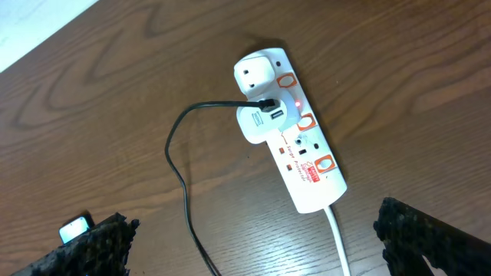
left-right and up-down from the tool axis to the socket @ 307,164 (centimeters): right 7.5; down 8.2
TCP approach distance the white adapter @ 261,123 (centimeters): 18.5
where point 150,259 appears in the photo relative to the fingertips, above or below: below
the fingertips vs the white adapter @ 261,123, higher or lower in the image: lower
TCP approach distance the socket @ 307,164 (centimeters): 18.5
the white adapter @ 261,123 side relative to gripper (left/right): right
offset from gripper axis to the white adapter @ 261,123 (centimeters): right 1.9; down 3.0
